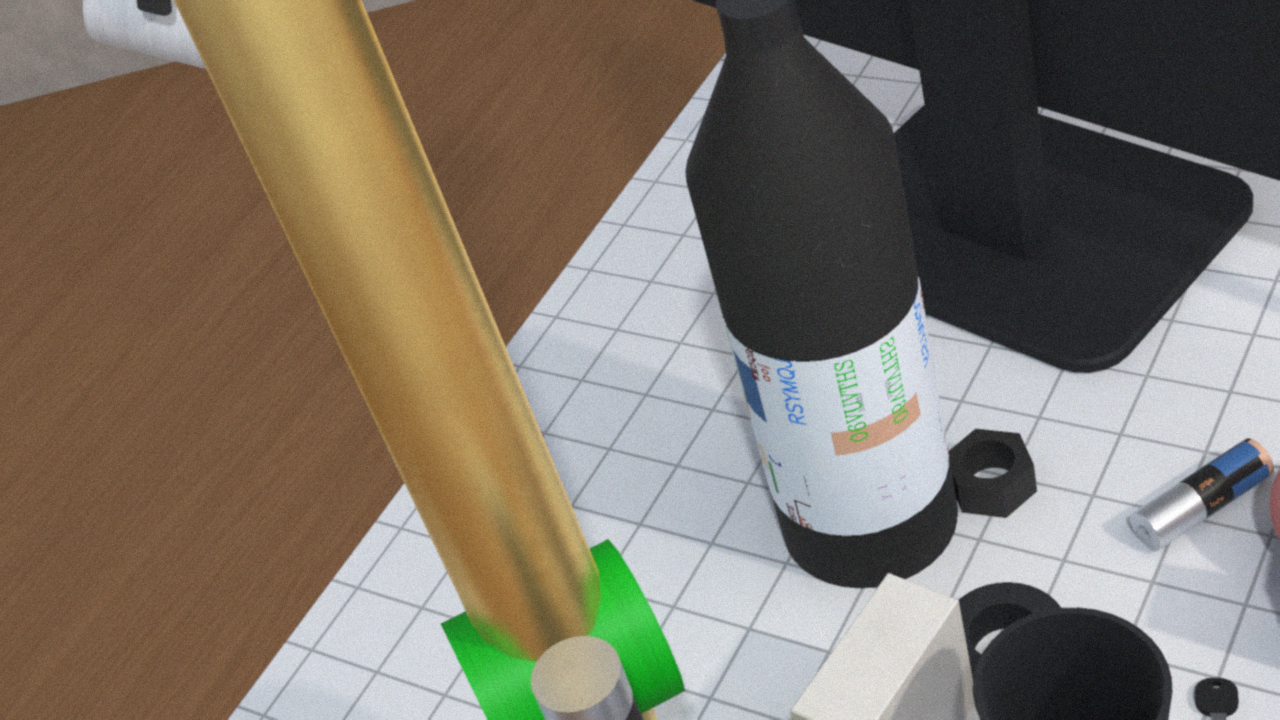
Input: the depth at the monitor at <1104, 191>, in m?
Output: 1.033m
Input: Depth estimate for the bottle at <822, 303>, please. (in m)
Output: 0.756m
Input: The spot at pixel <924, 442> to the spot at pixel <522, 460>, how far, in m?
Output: 0.271m
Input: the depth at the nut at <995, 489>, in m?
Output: 0.882m
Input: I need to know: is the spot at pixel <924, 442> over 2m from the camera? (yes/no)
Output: no
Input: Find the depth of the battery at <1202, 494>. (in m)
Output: 0.852m
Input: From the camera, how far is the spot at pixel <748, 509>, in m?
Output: 0.937m
